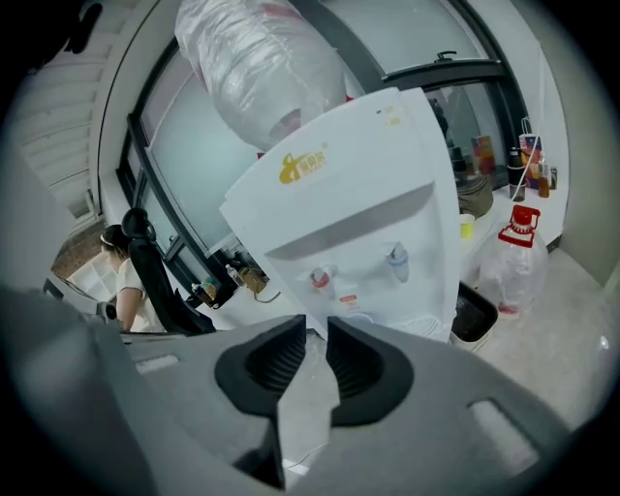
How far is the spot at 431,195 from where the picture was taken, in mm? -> 137 millimeters
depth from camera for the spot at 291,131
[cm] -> 19.4 centimeters
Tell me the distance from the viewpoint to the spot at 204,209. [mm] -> 1008 millimeters
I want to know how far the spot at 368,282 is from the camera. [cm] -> 24.7 centimeters
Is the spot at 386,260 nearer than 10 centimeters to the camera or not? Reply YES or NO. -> NO
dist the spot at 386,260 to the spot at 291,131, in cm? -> 25.3 centimeters
